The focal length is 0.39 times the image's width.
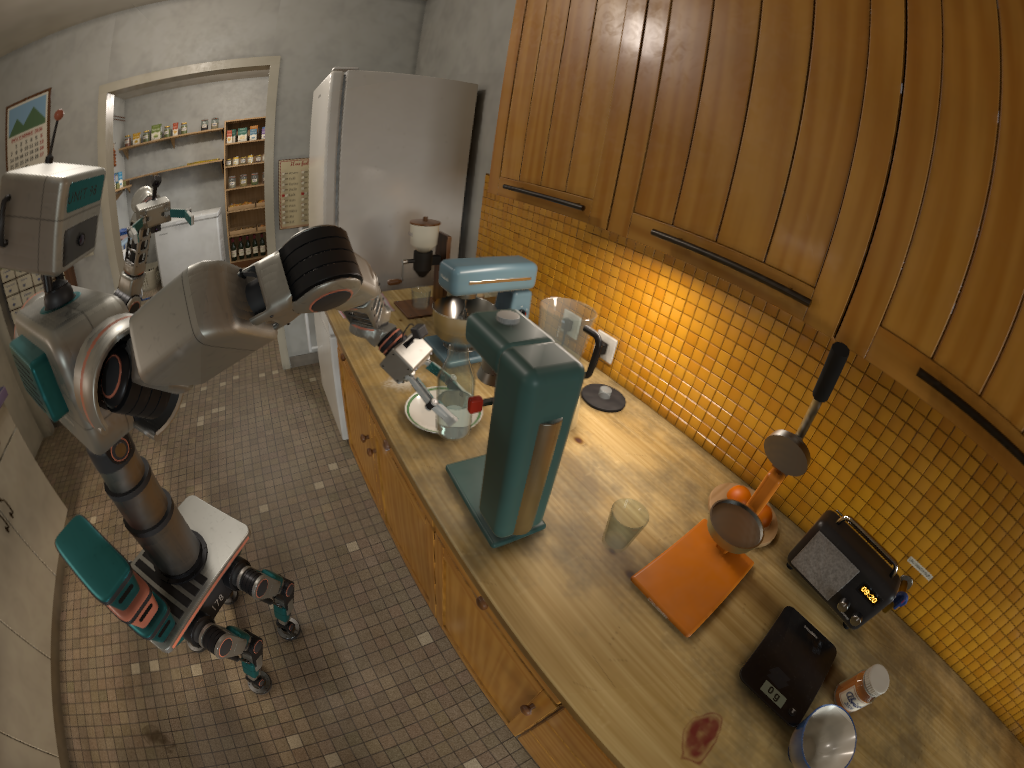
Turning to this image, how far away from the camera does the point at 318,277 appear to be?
411 mm

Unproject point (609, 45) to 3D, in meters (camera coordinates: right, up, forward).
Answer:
(0.187, 0.650, 0.550)

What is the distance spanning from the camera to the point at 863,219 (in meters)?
0.33

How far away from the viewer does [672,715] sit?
0.42m

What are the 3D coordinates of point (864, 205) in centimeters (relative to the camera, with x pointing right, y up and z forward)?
(44.0, 22.3, 31.9)

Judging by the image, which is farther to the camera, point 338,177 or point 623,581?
point 338,177

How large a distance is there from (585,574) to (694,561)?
229 mm

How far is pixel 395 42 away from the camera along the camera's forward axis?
69.19 inches

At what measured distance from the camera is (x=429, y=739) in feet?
3.04

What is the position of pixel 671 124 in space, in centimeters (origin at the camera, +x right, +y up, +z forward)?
(26.3, 42.8, 51.9)

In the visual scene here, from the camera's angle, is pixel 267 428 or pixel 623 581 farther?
pixel 267 428

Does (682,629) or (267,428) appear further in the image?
(267,428)

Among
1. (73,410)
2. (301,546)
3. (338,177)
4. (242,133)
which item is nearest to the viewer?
(73,410)

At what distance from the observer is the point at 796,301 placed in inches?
17.28

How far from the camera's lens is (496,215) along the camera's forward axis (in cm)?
158.2

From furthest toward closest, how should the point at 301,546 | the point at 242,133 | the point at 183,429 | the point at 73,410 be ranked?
the point at 242,133 → the point at 183,429 → the point at 301,546 → the point at 73,410

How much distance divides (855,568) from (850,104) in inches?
31.16

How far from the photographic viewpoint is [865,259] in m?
0.35

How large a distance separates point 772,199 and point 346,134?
1.49 m

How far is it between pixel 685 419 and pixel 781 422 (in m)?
0.29

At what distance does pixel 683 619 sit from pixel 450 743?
1002 millimetres

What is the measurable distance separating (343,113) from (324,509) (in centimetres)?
173.3

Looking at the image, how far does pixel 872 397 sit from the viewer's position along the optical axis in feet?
1.94
